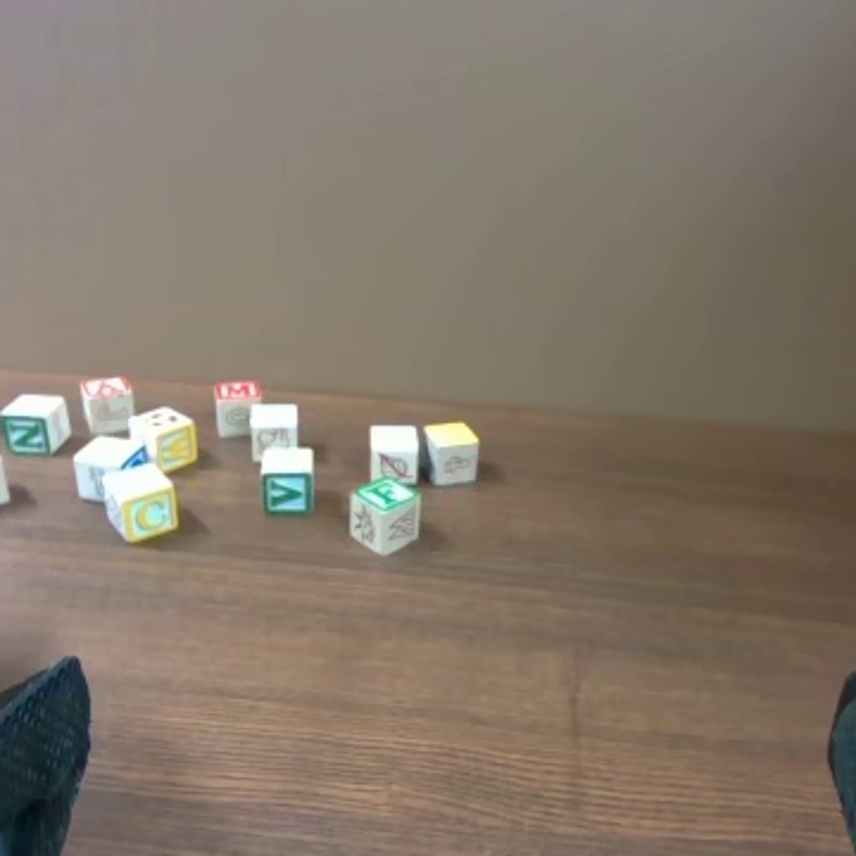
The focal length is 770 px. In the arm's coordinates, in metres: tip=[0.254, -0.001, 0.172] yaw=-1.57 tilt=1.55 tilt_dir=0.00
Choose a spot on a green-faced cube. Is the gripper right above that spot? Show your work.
Green-faced cube: at (386, 500)
Where the gripper would land: below the image
Error right in the image ~ -0.032 m
Error up in the image ~ 0.303 m
Image right, in the arm's axes = (cos(yaw), sin(yaw)) = (cos(-1.57), sin(-1.57)) = (0.001, -1.000)
Image up, in the arm's axes = (-sin(yaw), cos(yaw)) = (1.000, 0.001)
Move = error right * image right + error up * image up = -0.032 * (0.001, -1.000) + 0.303 * (1.000, 0.001) = (0.303, 0.032) m
New position = tip + move = (0.254, -0.001) + (0.303, 0.032) = (0.557, 0.031) m
Length of the move = sqrt(0.303**2 + 0.032**2) = 0.305 m
Lined up (within 0.02 m)? 0.305 >= 0.02, so no
